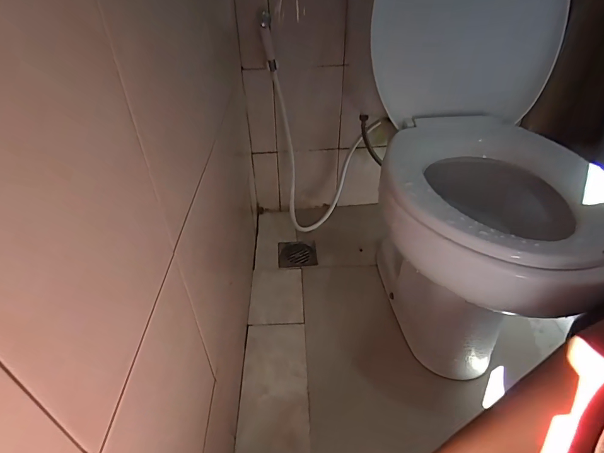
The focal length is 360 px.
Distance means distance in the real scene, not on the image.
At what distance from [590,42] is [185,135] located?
1102mm

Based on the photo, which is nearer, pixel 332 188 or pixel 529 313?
pixel 529 313

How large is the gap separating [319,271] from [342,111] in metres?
0.51

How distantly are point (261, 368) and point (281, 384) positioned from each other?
5.5cm

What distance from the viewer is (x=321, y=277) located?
3.328ft

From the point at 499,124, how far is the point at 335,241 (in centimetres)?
54.8

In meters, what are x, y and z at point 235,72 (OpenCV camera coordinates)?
(-0.174, -0.399, 0.940)

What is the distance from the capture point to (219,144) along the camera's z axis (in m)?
1.05

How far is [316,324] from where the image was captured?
875 millimetres

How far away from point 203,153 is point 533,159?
32.59 inches

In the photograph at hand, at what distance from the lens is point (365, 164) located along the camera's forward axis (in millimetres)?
1174

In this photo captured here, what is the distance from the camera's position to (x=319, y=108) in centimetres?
112.2

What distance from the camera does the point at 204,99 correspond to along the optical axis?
93.4 cm

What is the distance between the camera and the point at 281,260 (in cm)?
106.3

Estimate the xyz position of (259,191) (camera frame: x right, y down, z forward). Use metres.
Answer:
(-0.146, -0.117, 1.218)

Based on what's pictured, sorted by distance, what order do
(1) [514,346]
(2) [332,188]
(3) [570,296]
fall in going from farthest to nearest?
(2) [332,188] > (1) [514,346] > (3) [570,296]

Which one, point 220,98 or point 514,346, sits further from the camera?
point 220,98

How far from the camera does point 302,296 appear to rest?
37.99 inches

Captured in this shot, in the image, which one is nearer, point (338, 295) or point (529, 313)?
point (529, 313)

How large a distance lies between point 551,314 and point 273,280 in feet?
2.25

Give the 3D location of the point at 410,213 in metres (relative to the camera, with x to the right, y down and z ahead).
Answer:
(0.164, -0.019, 0.543)

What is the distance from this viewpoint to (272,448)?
637 mm

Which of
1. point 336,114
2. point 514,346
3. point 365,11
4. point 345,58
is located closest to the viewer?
point 514,346
